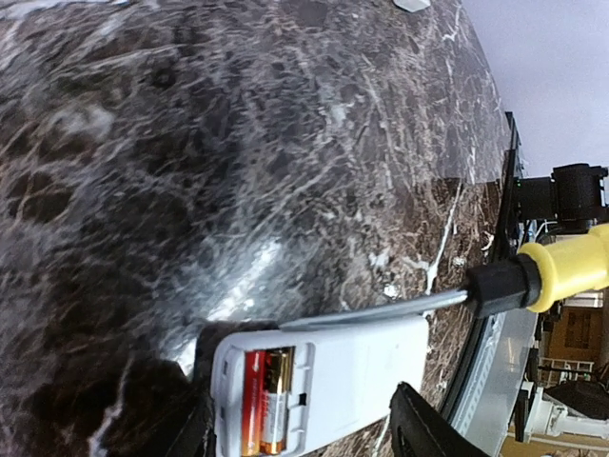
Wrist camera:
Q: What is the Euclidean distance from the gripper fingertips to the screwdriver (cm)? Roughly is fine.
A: Approx. 8 cm.
